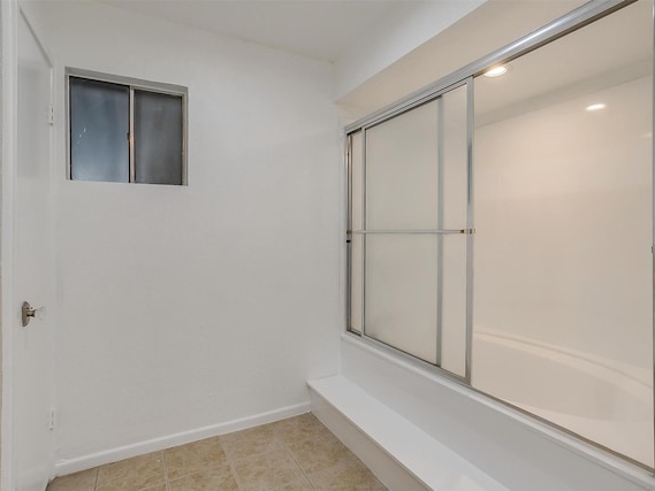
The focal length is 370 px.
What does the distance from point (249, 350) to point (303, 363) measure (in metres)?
0.41

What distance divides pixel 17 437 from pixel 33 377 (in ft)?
1.04

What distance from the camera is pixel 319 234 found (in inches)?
105

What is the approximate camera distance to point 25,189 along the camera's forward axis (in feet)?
4.86

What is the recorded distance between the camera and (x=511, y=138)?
9.56 feet

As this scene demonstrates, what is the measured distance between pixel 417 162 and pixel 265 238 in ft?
3.57

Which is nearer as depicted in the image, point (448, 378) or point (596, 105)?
point (448, 378)

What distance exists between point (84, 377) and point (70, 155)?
1205 mm

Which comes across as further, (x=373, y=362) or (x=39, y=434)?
(x=373, y=362)

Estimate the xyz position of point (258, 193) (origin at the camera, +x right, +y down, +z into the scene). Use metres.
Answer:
(-0.45, -0.34, 2.44)

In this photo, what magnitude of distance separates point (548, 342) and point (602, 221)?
0.94 m

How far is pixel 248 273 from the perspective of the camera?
7.96 feet

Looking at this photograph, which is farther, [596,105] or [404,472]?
[596,105]

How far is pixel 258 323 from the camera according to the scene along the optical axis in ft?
8.06

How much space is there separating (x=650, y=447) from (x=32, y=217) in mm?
2799

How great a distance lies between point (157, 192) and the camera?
7.13 ft

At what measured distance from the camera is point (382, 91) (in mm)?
2495

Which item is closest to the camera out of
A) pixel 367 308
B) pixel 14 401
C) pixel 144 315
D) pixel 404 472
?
pixel 14 401

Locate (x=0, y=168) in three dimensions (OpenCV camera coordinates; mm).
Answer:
(-1030, -243, 1193)

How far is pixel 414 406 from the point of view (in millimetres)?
1994

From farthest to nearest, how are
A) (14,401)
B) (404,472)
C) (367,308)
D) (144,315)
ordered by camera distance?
(367,308), (144,315), (404,472), (14,401)

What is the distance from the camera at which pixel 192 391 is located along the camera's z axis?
7.47ft

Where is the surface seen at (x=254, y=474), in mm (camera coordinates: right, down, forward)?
(-381, 1209, 1953)
